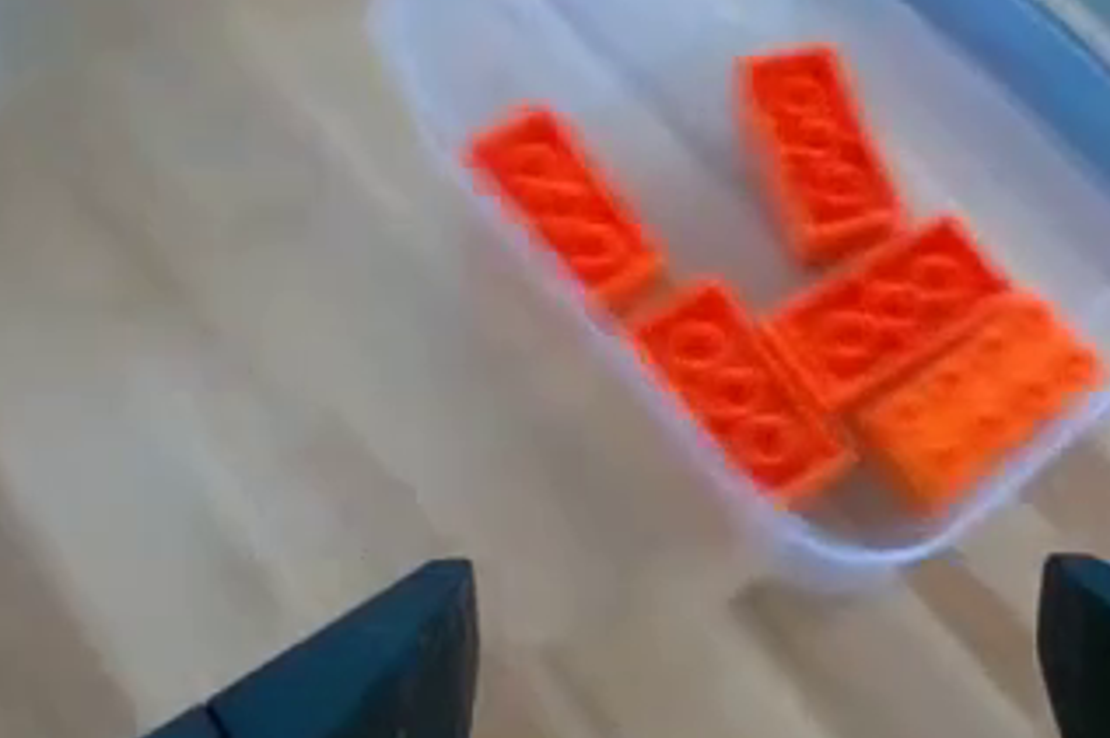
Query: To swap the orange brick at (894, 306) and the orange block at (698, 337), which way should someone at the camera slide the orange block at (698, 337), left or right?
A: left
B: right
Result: B
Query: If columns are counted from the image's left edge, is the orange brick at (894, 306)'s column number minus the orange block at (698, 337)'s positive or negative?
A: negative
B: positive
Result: B
